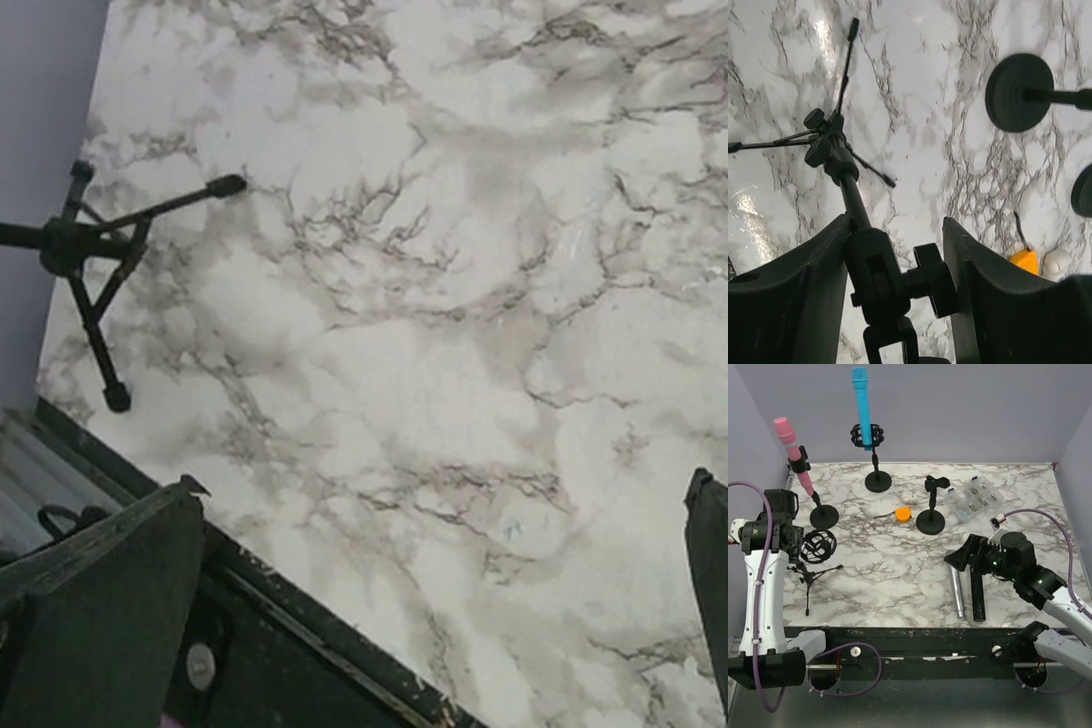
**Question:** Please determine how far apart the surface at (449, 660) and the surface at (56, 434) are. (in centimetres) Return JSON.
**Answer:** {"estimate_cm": 45.5}

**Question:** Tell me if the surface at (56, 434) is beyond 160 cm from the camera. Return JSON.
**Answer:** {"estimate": false}

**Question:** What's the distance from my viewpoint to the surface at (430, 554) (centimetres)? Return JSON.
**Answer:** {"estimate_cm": 38.8}

